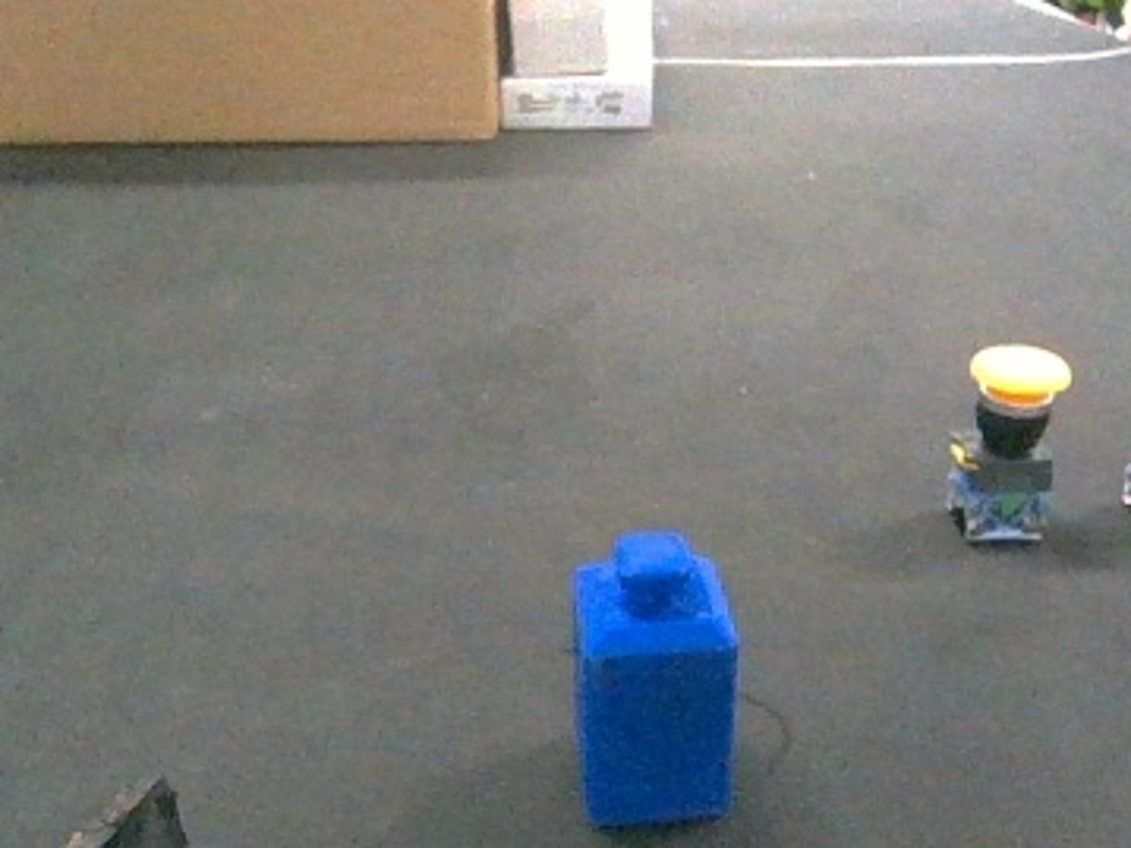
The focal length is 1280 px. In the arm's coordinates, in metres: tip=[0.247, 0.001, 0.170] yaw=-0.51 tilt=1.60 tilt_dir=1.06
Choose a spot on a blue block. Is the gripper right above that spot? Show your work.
Blue block: at (660, 644)
Where the gripper would land: below the image
Error right in the image ~ 0.013 m
Error up in the image ~ 0.231 m
Image right, in the arm's axes = (cos(yaw), sin(yaw)) = (cos(-0.51), sin(-0.51)) = (0.873, -0.488)
Image up, in the arm's axes = (-sin(yaw), cos(yaw)) = (0.488, 0.873)
Move = error right * image right + error up * image up = 0.013 * (0.873, -0.488) + 0.231 * (0.488, 0.873) = (0.124, 0.195) m
New position = tip + move = (0.247, 0.001) + (0.124, 0.195) = (0.371, 0.196) m
Distance to move = sqrt(0.124**2 + 0.195**2) = 0.231 m
Lined up (within 0.02 m)? 0.231 >= 0.02, so no
